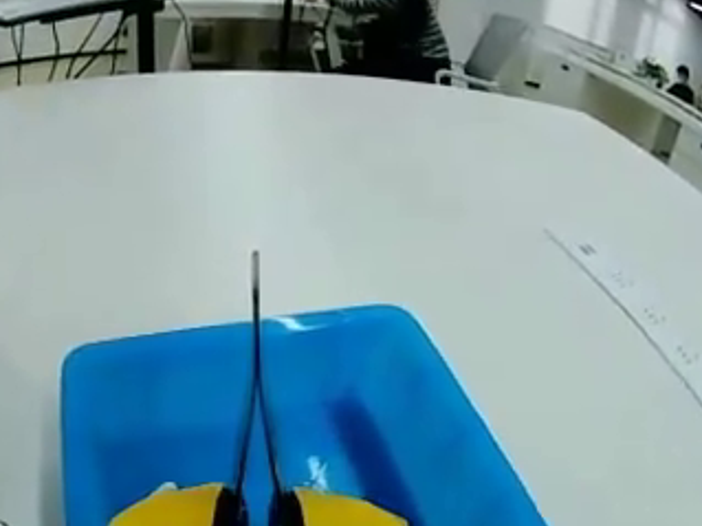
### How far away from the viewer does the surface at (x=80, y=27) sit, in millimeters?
approx. 3173 millimeters

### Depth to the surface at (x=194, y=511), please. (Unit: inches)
approx. 3.3 inches

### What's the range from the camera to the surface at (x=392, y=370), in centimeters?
approx. 17.2 centimeters

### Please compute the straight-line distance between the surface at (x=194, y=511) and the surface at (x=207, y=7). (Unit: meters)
approx. 2.122 meters

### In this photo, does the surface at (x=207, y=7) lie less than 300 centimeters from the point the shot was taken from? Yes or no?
yes

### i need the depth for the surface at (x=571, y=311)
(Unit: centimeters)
approx. 29.3 centimeters

